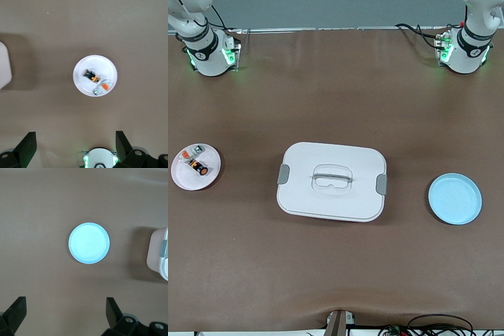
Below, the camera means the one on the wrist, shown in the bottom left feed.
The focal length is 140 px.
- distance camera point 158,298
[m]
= 0.688
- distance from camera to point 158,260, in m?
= 0.550
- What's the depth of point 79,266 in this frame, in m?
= 0.636
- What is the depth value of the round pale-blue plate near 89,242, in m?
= 0.631
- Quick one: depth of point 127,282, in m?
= 0.667
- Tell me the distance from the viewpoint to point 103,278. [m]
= 0.652
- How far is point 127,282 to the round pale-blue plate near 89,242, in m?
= 0.270
